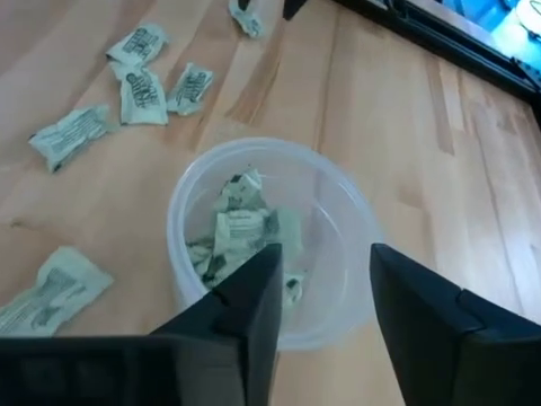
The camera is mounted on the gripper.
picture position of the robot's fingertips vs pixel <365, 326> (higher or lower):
higher
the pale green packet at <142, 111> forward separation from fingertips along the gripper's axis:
181 millimeters
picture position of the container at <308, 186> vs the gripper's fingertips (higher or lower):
higher
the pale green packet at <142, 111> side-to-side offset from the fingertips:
127 millimeters left
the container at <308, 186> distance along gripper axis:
105 millimeters
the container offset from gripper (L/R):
6 millimeters left
